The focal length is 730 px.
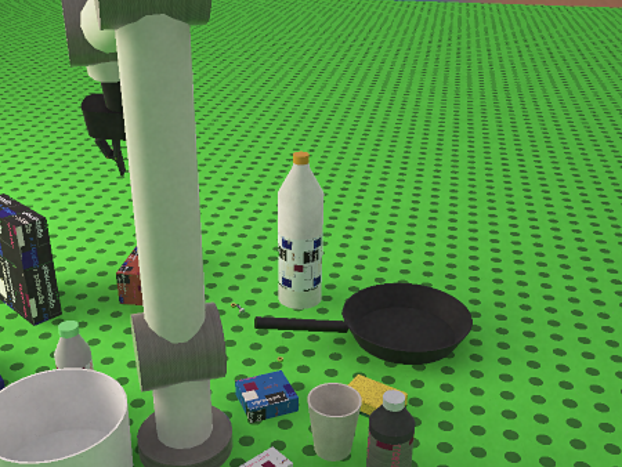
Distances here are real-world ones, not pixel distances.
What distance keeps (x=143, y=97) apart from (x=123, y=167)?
0.530m

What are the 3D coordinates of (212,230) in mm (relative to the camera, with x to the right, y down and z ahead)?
(-243, -9, 1780)

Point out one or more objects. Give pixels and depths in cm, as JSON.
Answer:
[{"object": "pan", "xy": [394, 322], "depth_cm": 140.8}]

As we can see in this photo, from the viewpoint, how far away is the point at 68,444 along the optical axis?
108.6 centimetres

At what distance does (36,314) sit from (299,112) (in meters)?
1.528

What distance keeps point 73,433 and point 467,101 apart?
2160 millimetres

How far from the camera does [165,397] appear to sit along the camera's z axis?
1002 millimetres

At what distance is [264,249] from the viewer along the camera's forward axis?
1.690m

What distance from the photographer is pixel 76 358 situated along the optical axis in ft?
3.606

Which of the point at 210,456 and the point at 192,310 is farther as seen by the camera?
the point at 210,456

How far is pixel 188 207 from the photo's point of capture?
2.899 feet

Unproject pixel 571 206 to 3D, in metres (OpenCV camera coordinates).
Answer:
(0.686, -0.071, 1.939)

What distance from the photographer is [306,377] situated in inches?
49.27

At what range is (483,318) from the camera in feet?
4.705

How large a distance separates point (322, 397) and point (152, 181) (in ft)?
1.441

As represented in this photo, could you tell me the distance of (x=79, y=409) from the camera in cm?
110.2
